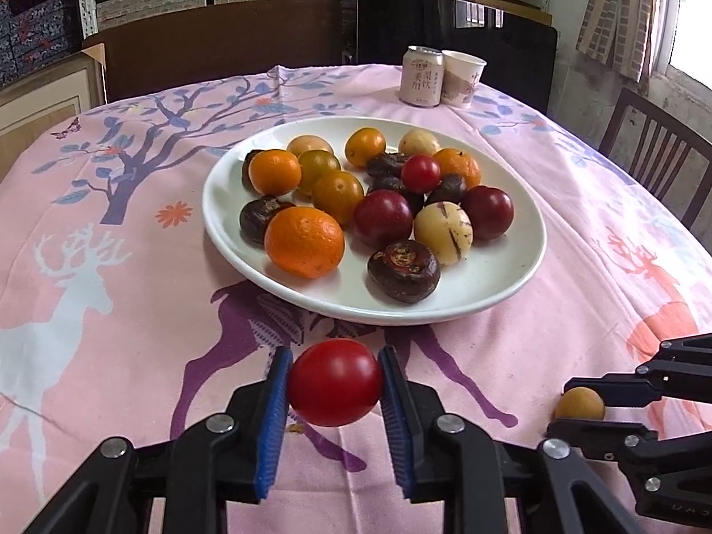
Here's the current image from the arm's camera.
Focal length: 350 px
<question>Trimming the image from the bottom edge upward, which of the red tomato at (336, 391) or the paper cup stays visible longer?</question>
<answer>the paper cup</answer>
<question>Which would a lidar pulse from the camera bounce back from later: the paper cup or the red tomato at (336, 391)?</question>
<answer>the paper cup</answer>
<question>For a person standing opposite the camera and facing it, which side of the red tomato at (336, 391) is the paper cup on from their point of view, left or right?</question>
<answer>left</answer>
